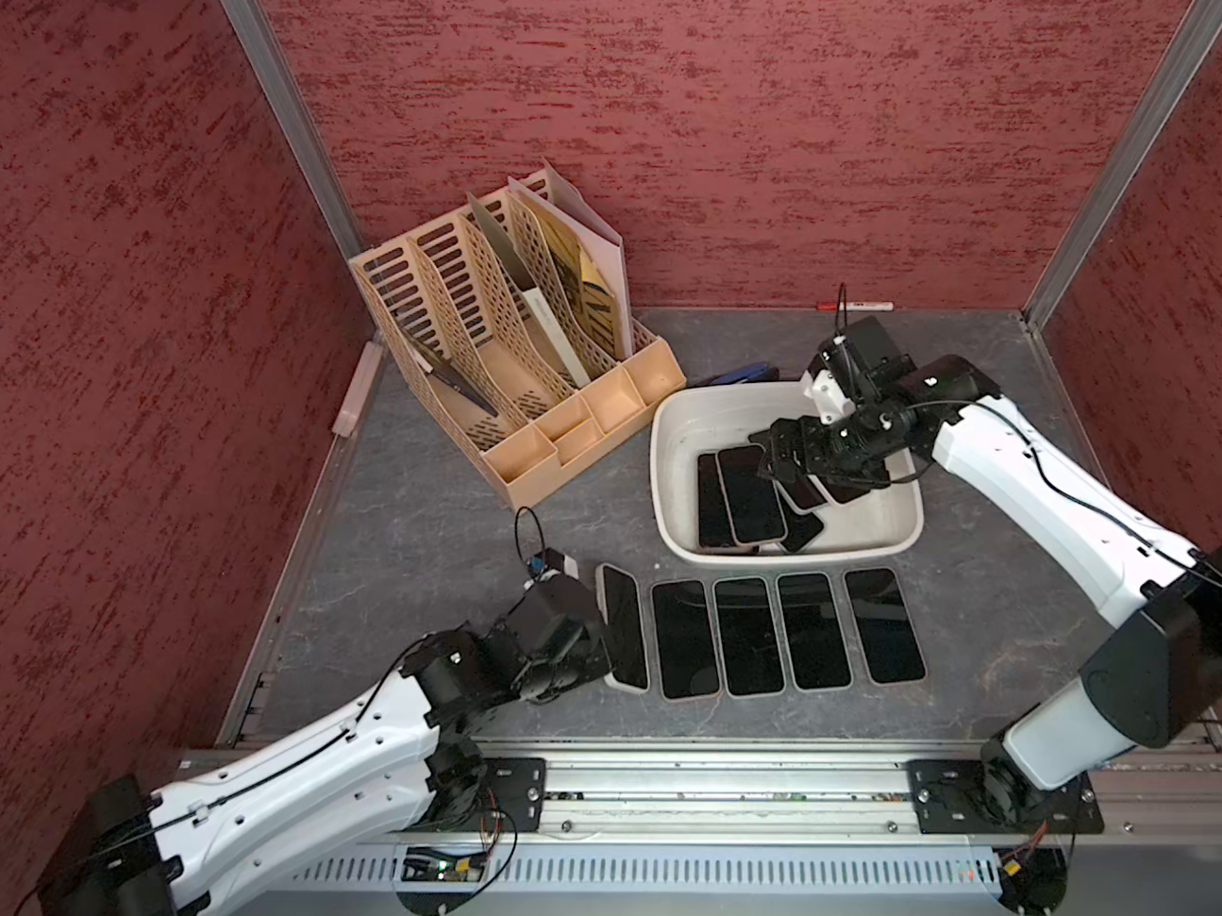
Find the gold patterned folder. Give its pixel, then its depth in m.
(595, 278), 0.927 m
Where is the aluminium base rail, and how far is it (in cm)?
(604, 823), 74.8 cm
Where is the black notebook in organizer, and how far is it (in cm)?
(443, 368), 112.5 cm
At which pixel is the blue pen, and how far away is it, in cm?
(760, 370), 112.4 cm
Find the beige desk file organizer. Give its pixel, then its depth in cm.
(494, 303), 107.4 cm
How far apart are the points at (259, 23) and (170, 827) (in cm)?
86.6
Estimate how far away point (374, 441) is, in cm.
106.4
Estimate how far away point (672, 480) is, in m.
1.01
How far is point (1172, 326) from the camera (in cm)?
93.8
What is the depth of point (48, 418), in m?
0.61
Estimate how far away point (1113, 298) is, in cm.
106.1
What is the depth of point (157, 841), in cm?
43.4
